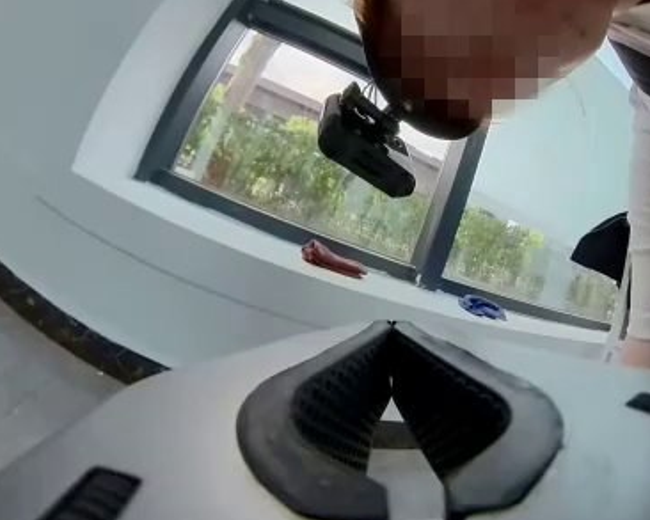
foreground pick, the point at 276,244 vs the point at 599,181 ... point at 276,244
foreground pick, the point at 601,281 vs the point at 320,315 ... point at 320,315
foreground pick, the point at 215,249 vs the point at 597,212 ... point at 215,249
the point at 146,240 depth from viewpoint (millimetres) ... 495
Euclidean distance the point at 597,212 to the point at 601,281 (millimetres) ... 428
